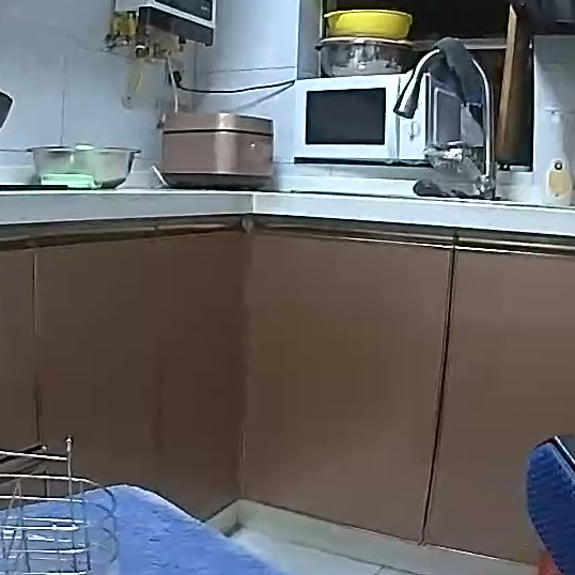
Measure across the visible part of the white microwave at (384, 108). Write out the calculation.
True size ≈ 24.9 cm
Opposite edges: (383, 163), (385, 75)
Size in the image = √((385 - 383)² + (163 - 75)²) = 88 px
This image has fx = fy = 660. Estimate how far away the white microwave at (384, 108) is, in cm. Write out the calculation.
Depth = focal length · true size / size in the image = 660 · 24.9 / 88 = 186.8 cm
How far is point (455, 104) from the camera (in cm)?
160.7
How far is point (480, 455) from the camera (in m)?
1.199
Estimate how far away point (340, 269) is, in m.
1.329
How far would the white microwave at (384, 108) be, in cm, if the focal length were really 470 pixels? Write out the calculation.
Depth = focal length · true size / size in the image = 470 · 24.9 / 88 = 133.0 cm
